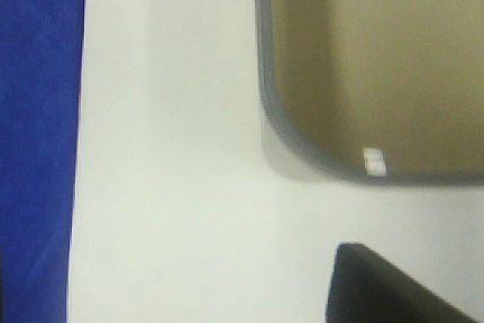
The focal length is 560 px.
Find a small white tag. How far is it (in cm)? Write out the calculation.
Pixel: (374, 162)
Edge pixels: (371, 147), (377, 176)
Span in pixels = √((377 − 371)² + (176 − 147)²) = 30 px
Actual span ≈ 2.2 cm
Depth = focal length × actual span / span in pixels = 560 × 2.2 / 30 = 41.1 cm
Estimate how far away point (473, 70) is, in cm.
44.0
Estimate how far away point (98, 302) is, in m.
0.431
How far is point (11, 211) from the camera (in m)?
0.448
